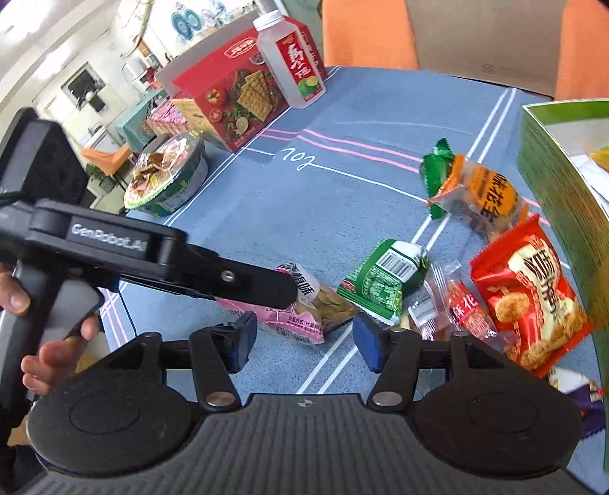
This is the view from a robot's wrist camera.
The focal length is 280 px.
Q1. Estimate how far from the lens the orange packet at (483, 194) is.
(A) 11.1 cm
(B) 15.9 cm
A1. (B)

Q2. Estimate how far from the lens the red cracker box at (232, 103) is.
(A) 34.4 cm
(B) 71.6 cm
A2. (A)

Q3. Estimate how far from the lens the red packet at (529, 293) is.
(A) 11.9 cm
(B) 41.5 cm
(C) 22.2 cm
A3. (A)

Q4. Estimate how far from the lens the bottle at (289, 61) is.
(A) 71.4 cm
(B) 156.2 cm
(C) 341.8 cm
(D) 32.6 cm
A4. (D)

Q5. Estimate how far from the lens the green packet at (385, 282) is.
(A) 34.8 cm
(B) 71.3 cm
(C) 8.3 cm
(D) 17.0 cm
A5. (D)

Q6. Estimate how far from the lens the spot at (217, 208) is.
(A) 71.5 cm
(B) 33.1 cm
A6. (B)

